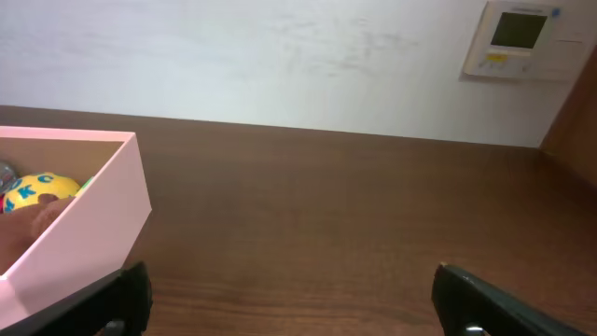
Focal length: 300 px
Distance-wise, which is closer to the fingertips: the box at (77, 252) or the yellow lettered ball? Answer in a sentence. The jaws are nearer to one of the box and the yellow lettered ball, namely the box.
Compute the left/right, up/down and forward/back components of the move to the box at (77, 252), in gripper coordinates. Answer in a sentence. Shift 16.1 centimeters to the left, 7.8 centimeters down and 10.1 centimeters forward.
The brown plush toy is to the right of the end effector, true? nope
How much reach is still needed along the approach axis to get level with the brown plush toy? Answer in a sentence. Only counting the approach direction, the brown plush toy is forward of the fingertip plane by 11.5 centimeters.
